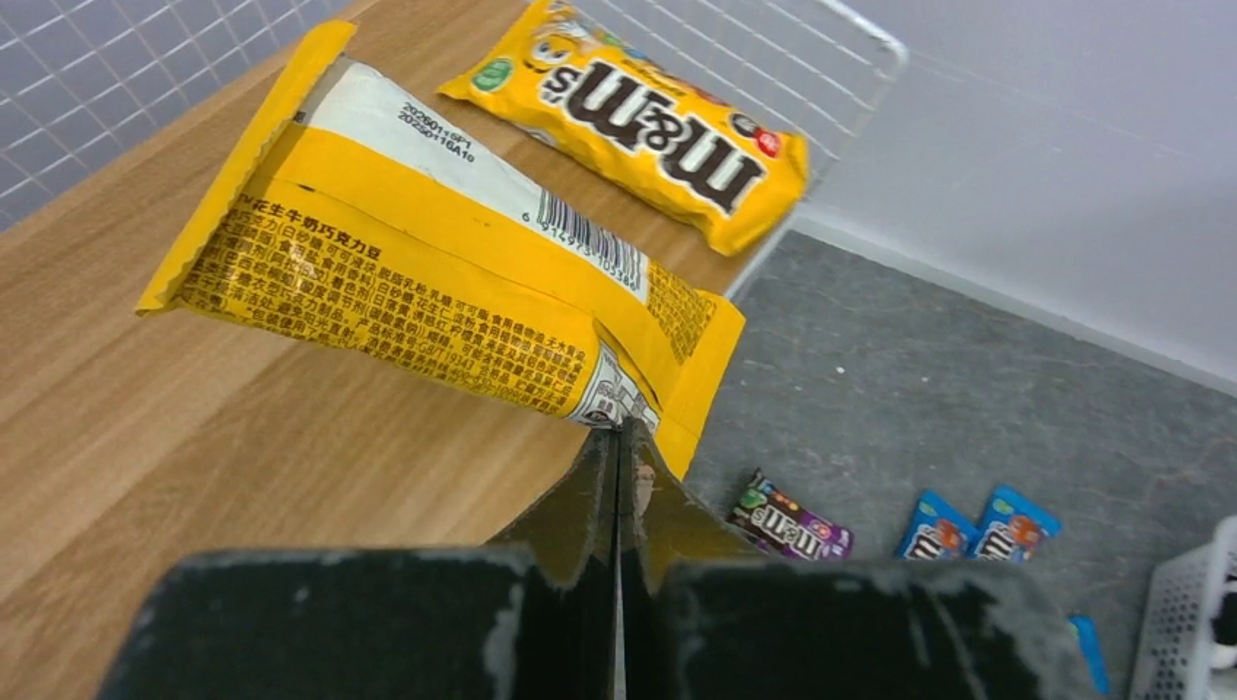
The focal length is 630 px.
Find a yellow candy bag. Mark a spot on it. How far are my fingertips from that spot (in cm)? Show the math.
Where the fingertips would meet: at (620, 431), depth ~ 14.9 cm
Yellow candy bag: at (565, 80), depth ~ 22.2 cm
Forward = object depth - fingertip depth = 22.2 - 14.9 = 7.3 cm
Right of the fingertips ~ -2.0 cm
Down from the fingertips ~ -11.4 cm
Distance = sqrt(forward**2 + right**2 + down**2) = sqrt(7.3**2 + (-2.0)**2 + (-11.4)**2) = 13.7 cm
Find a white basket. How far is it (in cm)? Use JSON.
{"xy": [1188, 579], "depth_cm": 57.7}
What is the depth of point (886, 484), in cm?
64.2
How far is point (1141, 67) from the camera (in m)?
0.483
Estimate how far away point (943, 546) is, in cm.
60.3
